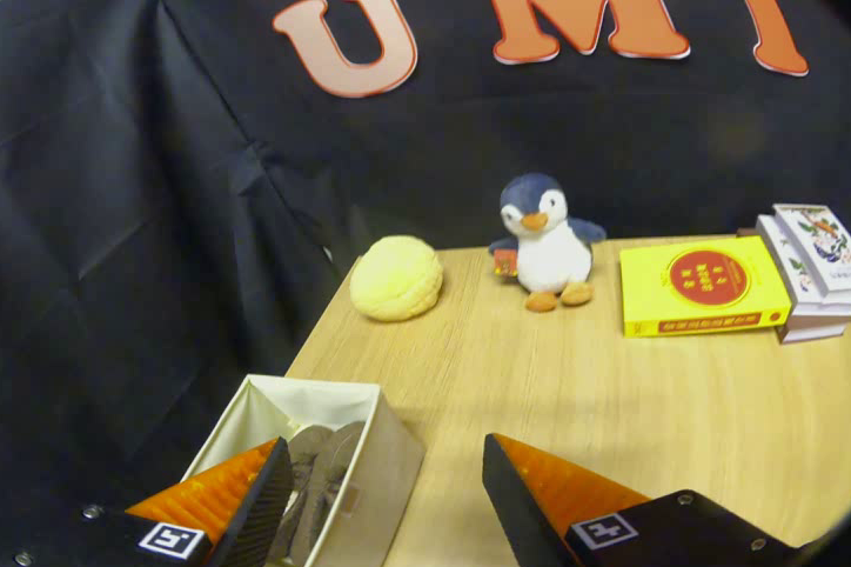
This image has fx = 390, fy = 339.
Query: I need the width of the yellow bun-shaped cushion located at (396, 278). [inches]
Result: Probably around 6.4 inches.
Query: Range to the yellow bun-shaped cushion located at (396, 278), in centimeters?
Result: It's 63.6 centimeters away.
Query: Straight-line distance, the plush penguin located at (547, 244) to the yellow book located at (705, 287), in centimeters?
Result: Looks like 26.3 centimeters.
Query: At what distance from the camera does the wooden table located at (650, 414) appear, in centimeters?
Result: 36.5 centimeters or so.
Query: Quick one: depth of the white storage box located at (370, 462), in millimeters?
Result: Maybe 328 millimeters.
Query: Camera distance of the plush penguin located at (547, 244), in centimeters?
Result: It's roughly 54.0 centimeters from the lens.
